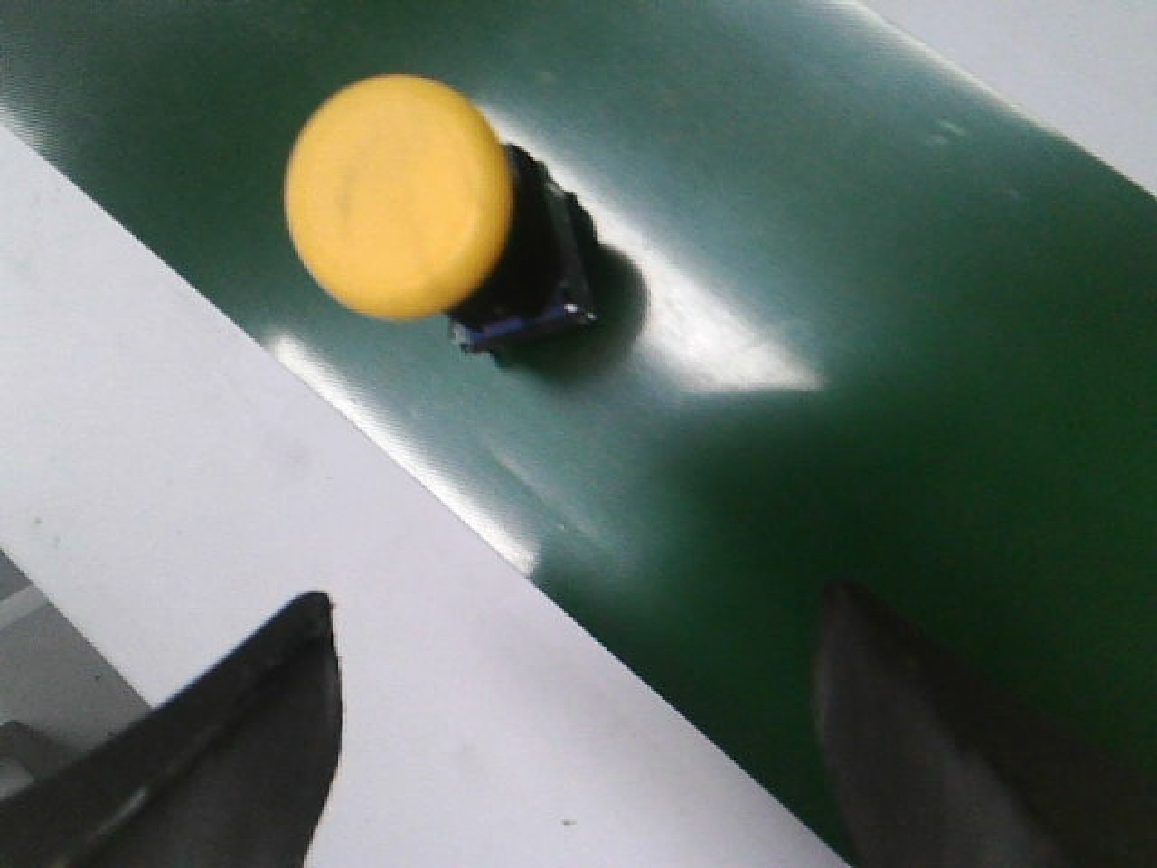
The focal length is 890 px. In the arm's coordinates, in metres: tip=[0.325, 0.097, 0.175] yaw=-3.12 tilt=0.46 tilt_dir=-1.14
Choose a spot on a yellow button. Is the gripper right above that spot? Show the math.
Yellow button: at (400, 188)
Spot straight below the gripper: (666, 572)
Offset right in the picture ≈ -0.031 m
Offset up in the picture ≈ 0.068 m
Picture right, in the arm's axes = (cos(yaw), sin(yaw)) = (cos(-3.12), sin(-3.12)) = (-1.000, -0.022)
Picture up, in the arm's axes = (-sin(yaw), cos(yaw)) = (0.022, -1.000)
Move = offset right × picture right + offset up × picture up = -0.031 × (-1.000, -0.022) + 0.068 × (0.022, -1.000) = (0.032, -0.067) m
Goal = tip + move = (0.325, 0.097) + (0.032, -0.067) = (0.357, 0.030) m
Length of the move = √(0.032² + (-0.067)²) = 0.074 m
Lined up (within 0.02 m)? 0.074 ≥ 0.02, so no
